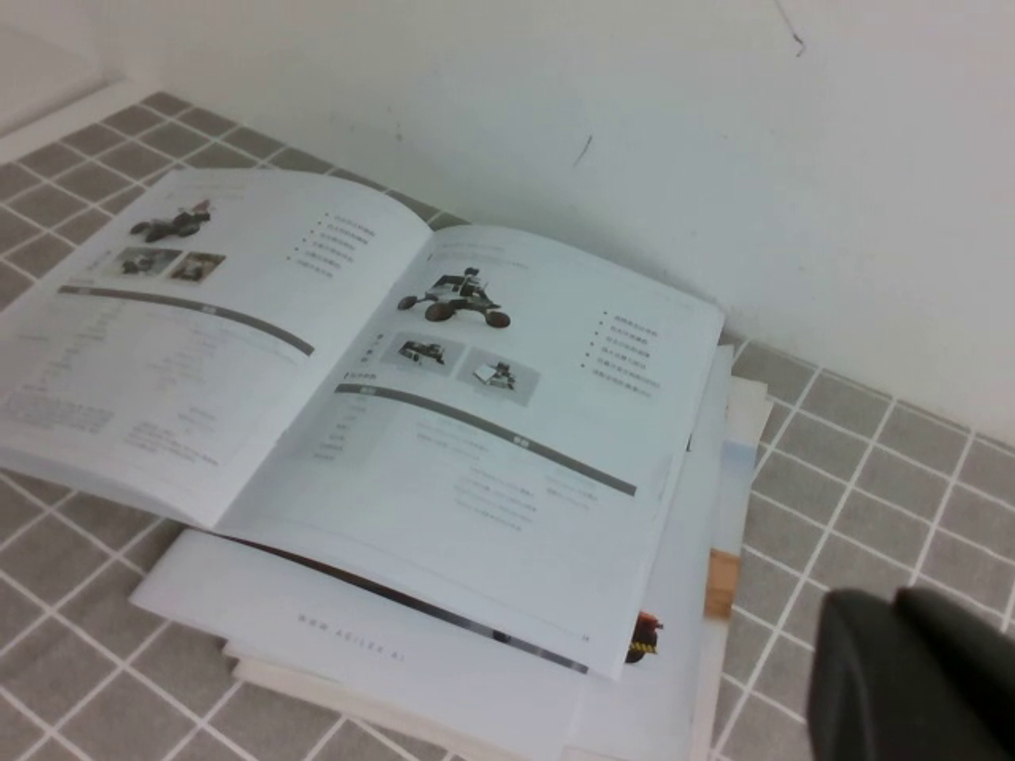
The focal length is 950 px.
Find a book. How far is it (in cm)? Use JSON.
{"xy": [446, 416], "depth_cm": 52.7}
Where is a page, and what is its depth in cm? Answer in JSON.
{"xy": [167, 352], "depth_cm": 54.5}
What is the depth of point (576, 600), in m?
0.47
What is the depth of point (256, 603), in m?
0.45
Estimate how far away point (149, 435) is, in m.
0.50
